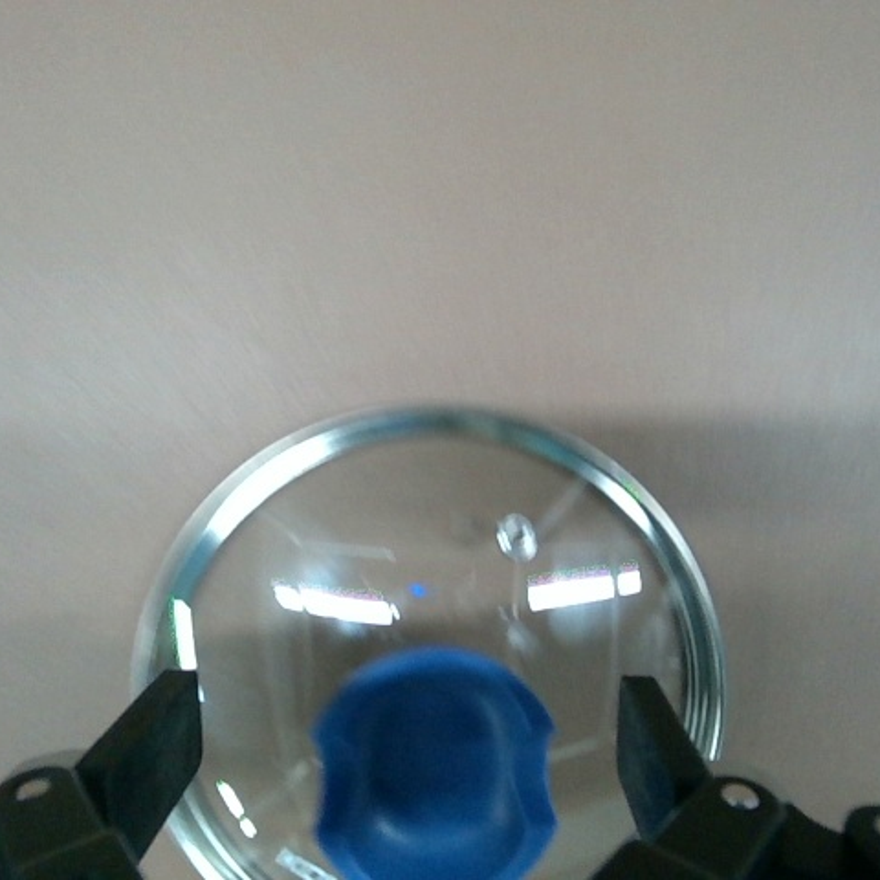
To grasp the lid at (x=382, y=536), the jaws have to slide left.
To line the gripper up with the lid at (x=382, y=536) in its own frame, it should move 11 mm left and 32 mm up.
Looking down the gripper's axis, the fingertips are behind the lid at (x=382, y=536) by 50 mm.
